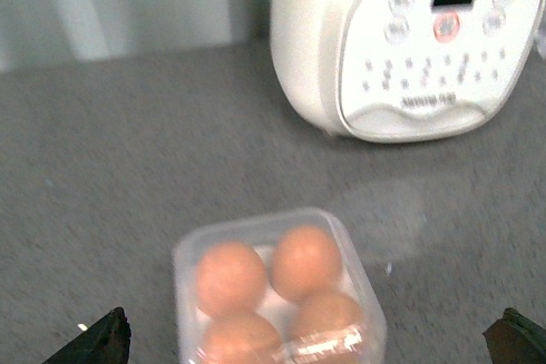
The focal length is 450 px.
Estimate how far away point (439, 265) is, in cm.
30.8
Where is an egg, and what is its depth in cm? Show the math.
Location: (232, 279)
Edge pixels: (195, 284), (266, 271)
Size in the image = sqrt((266 - 195)^2 + (284 - 271)^2) = 72 px
True size: about 3.7 cm
Depth = focal length * true size / size in the image = 450 * 3.7 / 72 = 23.1 cm
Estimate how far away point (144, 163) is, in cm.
39.4
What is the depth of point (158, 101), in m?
0.470
